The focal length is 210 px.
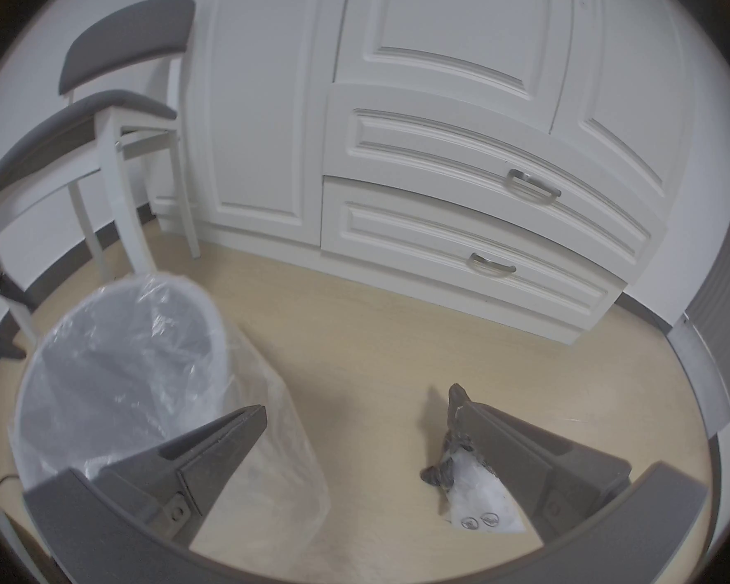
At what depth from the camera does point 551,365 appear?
43.8cm

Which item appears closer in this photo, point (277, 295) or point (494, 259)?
point (494, 259)

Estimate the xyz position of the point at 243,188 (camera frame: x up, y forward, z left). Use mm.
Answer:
(272, 479, 316)

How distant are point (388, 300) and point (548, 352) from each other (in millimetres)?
481

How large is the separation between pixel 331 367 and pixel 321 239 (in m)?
0.304

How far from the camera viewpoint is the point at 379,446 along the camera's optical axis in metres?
0.279

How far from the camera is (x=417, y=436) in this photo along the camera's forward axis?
0.295m

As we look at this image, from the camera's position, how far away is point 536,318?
47.9cm

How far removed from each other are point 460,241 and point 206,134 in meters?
0.685

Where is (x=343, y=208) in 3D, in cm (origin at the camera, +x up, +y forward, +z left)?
(18.2, 45.2, 4.7)

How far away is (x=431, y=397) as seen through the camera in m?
0.353

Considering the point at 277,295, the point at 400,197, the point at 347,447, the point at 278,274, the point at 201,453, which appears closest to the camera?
the point at 201,453

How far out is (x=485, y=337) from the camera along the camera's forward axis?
1.595 ft

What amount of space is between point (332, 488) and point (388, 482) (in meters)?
0.080

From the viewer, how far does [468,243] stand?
42.2 centimetres

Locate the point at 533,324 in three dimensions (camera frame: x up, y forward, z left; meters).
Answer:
(-0.086, 0.496, -0.465)

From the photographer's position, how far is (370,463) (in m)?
0.257

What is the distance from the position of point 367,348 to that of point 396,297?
0.599 feet

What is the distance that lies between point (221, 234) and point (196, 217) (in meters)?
0.118

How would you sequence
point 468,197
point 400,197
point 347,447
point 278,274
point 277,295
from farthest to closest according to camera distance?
point 278,274 → point 277,295 → point 400,197 → point 468,197 → point 347,447

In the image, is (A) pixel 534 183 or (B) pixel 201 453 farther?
(A) pixel 534 183

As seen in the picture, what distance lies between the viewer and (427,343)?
451mm

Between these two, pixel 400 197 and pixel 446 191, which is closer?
pixel 446 191
